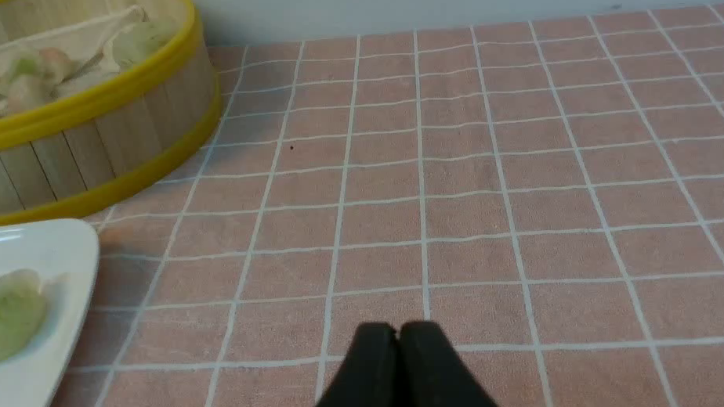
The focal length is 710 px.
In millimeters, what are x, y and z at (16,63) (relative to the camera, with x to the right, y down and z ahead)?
(-254, -104, 528)

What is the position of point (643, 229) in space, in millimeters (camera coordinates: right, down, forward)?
(144, 13, 363)

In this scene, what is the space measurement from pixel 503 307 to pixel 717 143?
0.609 feet

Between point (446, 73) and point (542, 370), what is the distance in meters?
0.287

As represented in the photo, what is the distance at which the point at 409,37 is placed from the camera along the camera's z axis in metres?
0.590

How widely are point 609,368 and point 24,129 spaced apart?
0.326m

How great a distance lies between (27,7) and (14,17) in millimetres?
13

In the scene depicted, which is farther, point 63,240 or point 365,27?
point 365,27

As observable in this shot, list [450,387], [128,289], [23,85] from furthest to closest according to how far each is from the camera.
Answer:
[23,85]
[128,289]
[450,387]

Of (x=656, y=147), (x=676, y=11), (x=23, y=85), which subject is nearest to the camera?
(x=656, y=147)

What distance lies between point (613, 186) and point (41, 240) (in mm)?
315

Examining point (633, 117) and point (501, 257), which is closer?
point (501, 257)

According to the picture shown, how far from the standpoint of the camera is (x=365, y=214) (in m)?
0.404

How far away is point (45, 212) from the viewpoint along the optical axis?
427 mm

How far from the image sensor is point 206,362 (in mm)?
327

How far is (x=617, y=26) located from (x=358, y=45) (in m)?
0.208

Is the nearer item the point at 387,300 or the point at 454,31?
the point at 387,300

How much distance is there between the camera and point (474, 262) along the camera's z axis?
0.359 meters

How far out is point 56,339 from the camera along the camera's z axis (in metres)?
0.339

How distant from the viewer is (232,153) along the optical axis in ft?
1.563

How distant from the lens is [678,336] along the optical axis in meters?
0.304

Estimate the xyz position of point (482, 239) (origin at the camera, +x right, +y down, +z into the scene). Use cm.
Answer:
(6.3, 1.9, 37.2)

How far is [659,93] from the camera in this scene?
0.468m
